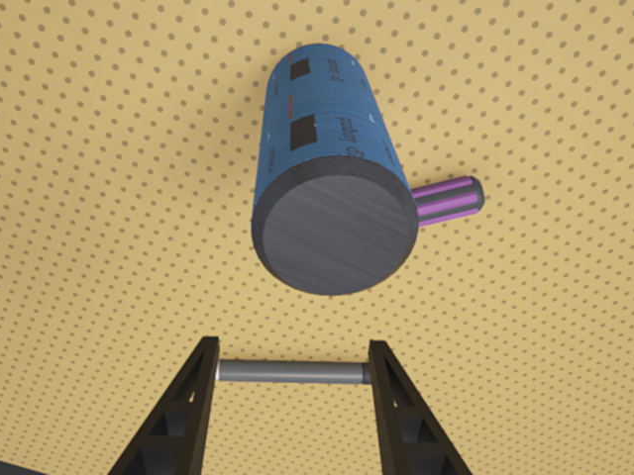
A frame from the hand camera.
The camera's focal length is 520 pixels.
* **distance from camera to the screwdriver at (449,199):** 289 mm
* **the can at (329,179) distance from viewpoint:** 150 mm
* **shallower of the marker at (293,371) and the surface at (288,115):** The surface at (288,115)
